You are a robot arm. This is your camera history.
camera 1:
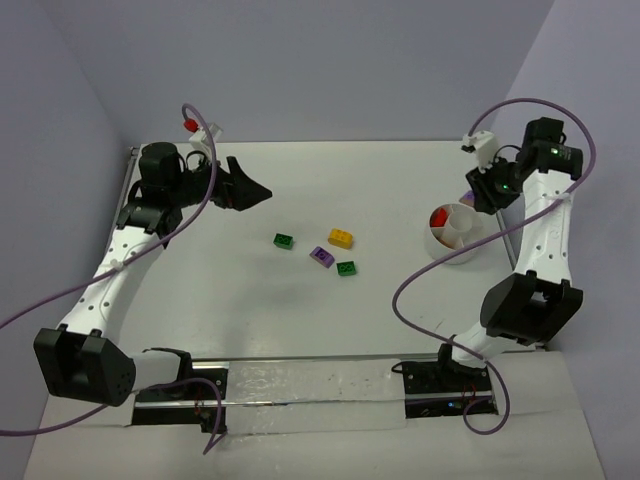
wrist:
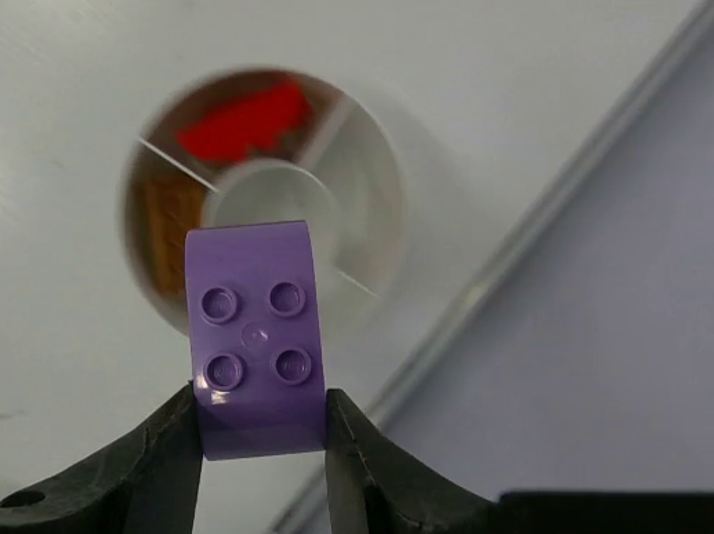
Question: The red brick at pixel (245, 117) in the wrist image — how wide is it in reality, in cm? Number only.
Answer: 2.7

